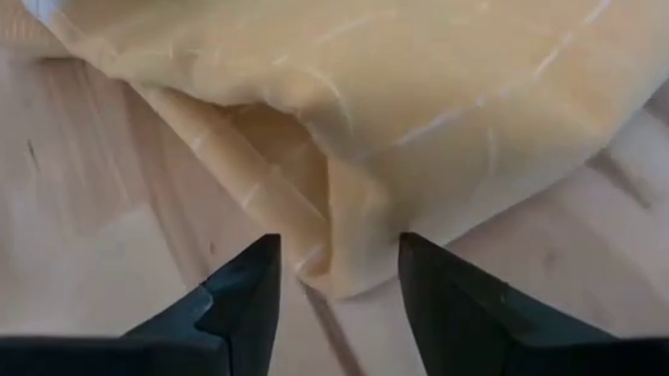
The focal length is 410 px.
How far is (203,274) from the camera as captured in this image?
5.84 inches

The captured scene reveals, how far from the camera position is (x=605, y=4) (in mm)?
141

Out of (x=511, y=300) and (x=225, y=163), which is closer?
(x=511, y=300)

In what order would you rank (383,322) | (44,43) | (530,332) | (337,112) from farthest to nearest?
(44,43) > (383,322) > (337,112) > (530,332)

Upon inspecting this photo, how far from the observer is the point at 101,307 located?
146 millimetres

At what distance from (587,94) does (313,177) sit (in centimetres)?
9.3

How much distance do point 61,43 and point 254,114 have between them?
0.11 meters

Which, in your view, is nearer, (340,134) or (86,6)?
(340,134)

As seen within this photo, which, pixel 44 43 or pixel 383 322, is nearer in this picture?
pixel 383 322

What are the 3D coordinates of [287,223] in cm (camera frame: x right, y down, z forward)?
(-1.8, 1.3, 14.8)

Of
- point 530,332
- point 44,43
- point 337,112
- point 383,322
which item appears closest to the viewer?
point 530,332

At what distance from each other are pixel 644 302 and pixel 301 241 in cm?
10.8

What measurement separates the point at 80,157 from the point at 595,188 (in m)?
0.21

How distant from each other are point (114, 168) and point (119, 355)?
164mm

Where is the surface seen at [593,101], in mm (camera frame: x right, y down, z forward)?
(79, -27, 130)

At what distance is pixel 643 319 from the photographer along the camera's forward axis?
5.06 inches

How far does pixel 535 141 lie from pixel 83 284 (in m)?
0.17

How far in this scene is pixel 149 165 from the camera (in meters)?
0.17

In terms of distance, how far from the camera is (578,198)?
0.15 m

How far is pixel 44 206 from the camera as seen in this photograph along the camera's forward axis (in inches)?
6.60

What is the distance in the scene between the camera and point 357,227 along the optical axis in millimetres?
117

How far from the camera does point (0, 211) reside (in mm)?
169

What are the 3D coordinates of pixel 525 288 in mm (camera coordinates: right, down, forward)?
(61, 32, 136)
